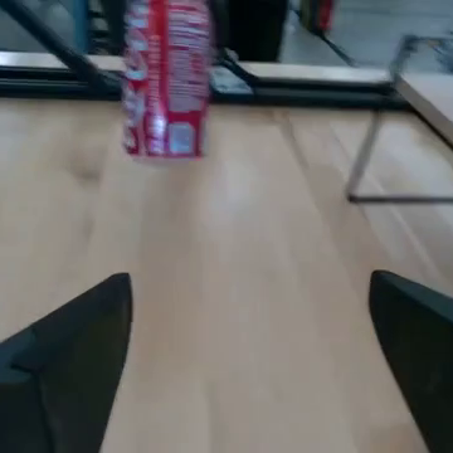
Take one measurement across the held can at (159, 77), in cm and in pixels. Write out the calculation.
Physical size ≈ 6.2 cm
Edge pixels: (123, 76), (209, 80)
Size in the image = √((209 − 123)² + (80 − 76)²) = 86 px
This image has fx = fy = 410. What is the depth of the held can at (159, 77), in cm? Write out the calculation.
Depth = focal length × physical size ÷ size in the image = 410 × 6.2 ÷ 86 = 29.6 cm
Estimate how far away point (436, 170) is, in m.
0.539
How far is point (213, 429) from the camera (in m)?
0.259
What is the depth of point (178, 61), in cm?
27.9
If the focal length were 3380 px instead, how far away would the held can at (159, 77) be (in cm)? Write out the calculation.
Depth = focal length × physical size ÷ size in the image = 3380 × 6.2 ÷ 86 = 243.7 cm
